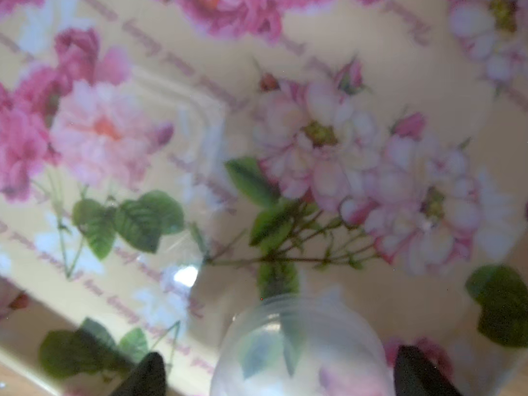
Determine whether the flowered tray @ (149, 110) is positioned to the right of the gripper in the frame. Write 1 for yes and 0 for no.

0

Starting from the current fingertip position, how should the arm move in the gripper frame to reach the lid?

Right 8mm; down 10mm; back 0mm

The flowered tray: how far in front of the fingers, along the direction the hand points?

Around 32mm

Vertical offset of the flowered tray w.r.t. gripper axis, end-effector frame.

Up 63mm

